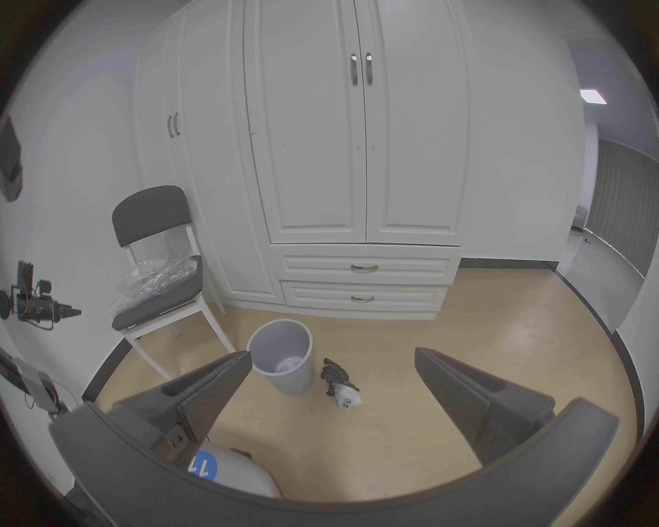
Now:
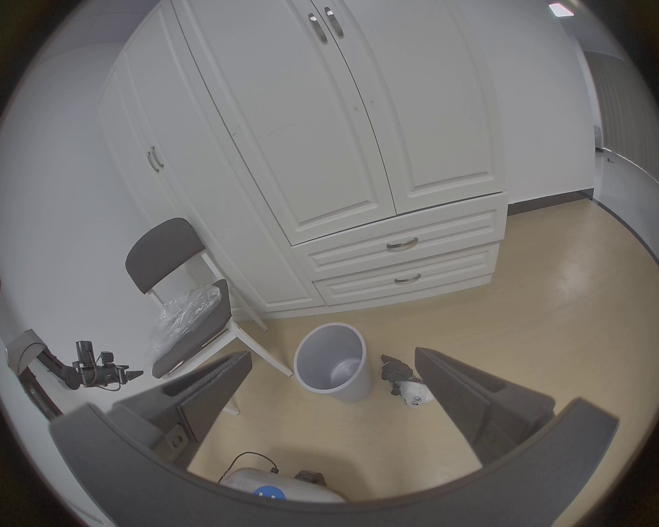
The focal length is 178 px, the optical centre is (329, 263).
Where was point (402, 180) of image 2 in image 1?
[377, 216]
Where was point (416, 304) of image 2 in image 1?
[366, 323]
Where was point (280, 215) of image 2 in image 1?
[269, 214]
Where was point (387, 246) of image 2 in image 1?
[351, 266]
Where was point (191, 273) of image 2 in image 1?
[168, 242]
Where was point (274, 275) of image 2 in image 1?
[247, 265]
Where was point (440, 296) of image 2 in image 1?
[388, 321]
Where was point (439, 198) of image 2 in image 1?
[403, 238]
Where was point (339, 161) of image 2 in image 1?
[332, 187]
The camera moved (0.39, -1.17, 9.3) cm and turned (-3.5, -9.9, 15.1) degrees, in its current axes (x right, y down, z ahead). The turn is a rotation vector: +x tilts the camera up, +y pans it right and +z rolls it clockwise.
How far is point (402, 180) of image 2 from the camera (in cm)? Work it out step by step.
Match in image 1: (377, 216)
Lens distortion: too large to triangulate
Estimated depth: about 47.4 cm
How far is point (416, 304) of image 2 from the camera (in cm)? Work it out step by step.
Match in image 1: (366, 323)
Lens distortion: too large to triangulate
Estimated depth: about 76.2 cm
